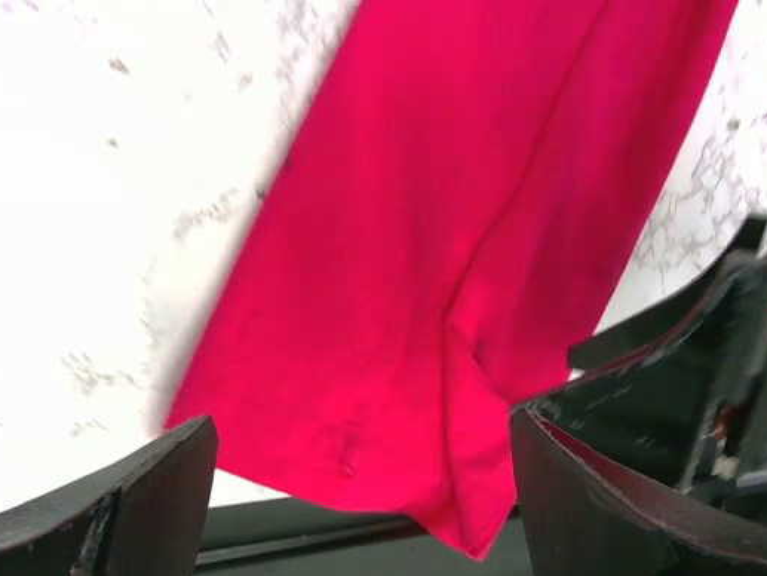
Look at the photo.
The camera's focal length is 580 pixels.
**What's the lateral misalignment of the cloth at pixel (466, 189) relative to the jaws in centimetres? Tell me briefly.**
About 5.8 cm to the right, I think.

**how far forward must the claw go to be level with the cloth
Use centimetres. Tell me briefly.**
Approx. 20.3 cm.

